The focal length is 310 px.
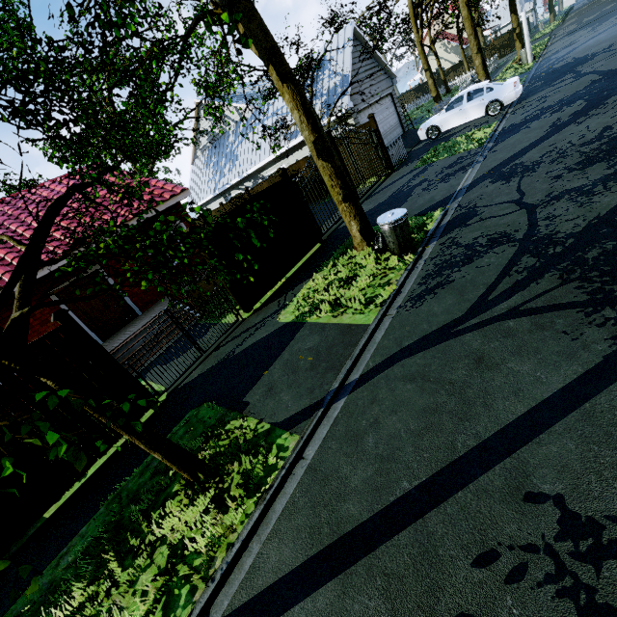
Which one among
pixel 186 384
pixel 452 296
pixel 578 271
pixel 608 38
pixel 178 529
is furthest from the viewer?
pixel 608 38

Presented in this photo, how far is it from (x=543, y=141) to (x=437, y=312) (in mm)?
7518

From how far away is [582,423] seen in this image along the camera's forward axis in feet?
8.70

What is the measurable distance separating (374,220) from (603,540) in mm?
9007

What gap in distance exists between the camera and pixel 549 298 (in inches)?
155

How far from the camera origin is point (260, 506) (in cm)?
352

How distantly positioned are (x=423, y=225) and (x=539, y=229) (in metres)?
2.94

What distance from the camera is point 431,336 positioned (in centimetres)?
445

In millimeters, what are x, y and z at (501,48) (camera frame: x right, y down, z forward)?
(24710, -33214, 39438)

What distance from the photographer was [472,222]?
264 inches

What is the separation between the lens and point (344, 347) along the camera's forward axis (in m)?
5.27

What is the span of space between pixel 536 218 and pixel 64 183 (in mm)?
17303

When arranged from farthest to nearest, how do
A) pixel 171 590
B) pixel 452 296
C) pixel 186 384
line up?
pixel 186 384
pixel 452 296
pixel 171 590

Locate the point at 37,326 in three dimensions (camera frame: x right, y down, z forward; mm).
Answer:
(-8398, 552, 9547)

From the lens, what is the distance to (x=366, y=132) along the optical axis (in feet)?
44.1

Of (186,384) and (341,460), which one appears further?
(186,384)

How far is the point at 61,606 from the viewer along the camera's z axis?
12.1 ft

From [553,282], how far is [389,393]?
2.66 metres

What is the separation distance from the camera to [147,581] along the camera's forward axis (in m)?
3.45

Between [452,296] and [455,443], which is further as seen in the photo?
[452,296]

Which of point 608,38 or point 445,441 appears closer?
point 445,441

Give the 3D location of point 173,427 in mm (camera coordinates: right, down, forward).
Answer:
(-2485, 2184, 5660)

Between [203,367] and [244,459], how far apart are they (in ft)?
10.9
